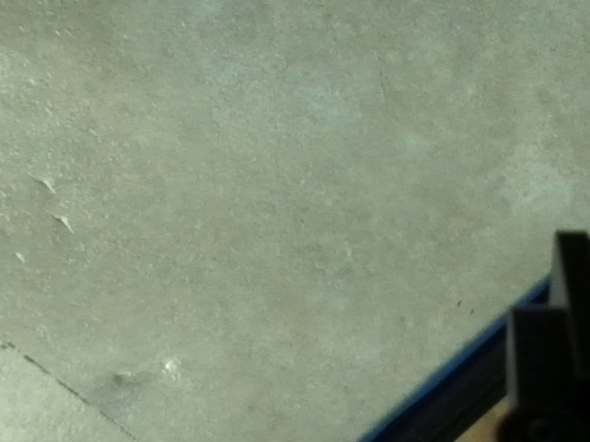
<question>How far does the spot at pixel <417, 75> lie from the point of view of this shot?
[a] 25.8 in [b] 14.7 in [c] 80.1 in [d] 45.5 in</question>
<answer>b</answer>
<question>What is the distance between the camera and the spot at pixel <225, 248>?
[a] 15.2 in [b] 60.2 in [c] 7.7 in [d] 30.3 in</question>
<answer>a</answer>
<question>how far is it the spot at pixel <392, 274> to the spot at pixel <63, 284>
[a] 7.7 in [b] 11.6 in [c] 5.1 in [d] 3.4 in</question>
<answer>c</answer>
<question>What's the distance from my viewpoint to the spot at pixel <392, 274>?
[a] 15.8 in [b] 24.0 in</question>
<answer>a</answer>
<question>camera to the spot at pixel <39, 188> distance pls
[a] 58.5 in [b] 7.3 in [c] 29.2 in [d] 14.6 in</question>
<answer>d</answer>
